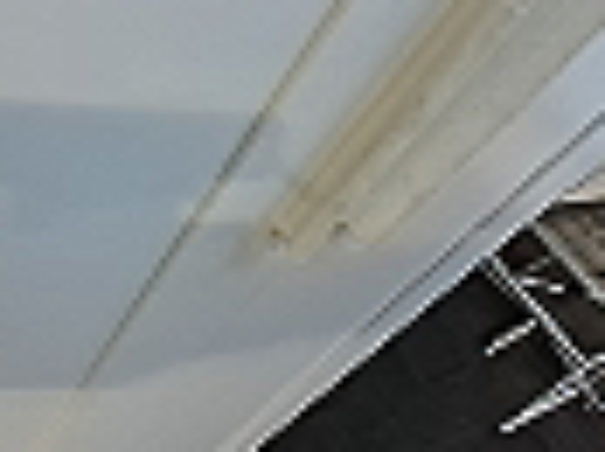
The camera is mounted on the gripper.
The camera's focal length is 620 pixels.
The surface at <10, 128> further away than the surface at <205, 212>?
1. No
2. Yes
1
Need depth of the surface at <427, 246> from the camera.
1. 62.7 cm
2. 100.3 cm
1
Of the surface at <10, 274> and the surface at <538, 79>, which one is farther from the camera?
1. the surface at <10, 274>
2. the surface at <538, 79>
2
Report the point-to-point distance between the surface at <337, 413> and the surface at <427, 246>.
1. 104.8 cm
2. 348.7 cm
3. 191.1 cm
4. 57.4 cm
1
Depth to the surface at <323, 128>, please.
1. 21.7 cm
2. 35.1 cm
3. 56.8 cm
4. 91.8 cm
2
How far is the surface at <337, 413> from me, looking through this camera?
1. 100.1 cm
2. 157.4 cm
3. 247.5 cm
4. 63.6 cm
2
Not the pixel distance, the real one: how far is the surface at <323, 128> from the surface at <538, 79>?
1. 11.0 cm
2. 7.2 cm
1
